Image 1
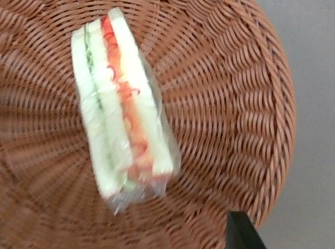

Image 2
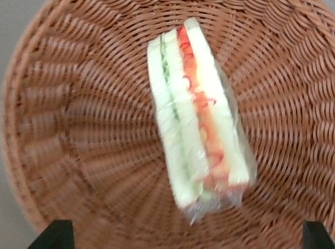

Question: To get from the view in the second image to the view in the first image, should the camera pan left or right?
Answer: right

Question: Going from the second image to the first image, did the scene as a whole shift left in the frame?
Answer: yes

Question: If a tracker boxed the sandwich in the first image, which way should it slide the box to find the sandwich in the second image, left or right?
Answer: right

